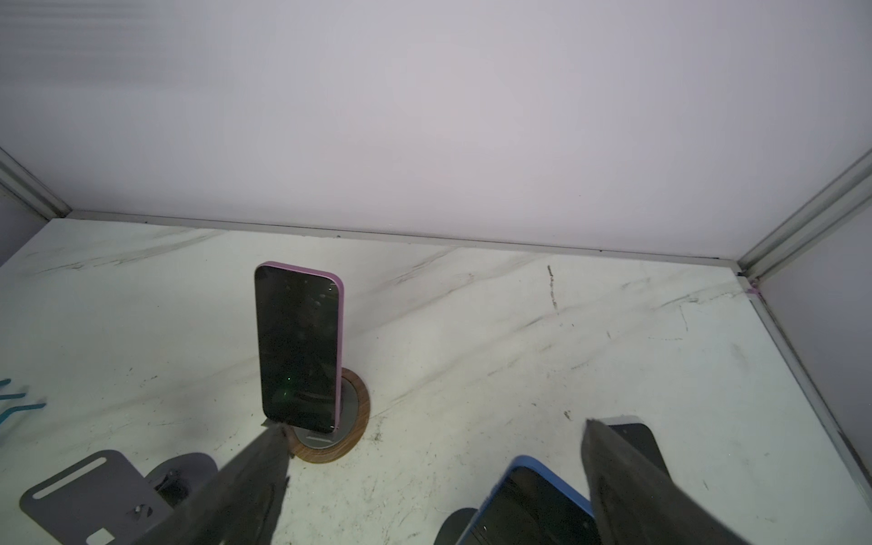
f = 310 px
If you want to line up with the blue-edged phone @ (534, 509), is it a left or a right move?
right
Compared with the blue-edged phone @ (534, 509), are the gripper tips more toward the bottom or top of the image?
top
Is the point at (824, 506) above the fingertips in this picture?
no
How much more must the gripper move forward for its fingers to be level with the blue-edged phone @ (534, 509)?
3.4 cm
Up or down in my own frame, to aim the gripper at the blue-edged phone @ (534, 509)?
down
